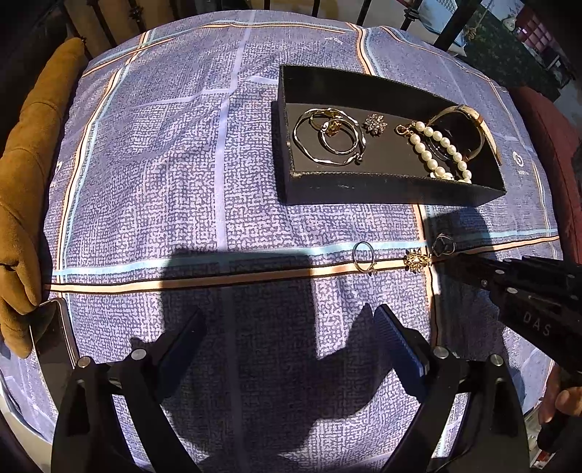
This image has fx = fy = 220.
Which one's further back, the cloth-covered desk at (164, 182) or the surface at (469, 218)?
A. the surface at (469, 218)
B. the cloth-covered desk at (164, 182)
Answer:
A.
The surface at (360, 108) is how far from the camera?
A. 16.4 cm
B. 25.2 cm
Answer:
A.
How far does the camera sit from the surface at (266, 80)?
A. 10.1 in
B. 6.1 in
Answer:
B.
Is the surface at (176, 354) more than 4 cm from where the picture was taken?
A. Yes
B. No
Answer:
A.
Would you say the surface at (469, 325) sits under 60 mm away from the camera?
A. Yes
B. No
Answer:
B.
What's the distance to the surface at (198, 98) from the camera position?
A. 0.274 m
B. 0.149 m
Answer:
B.
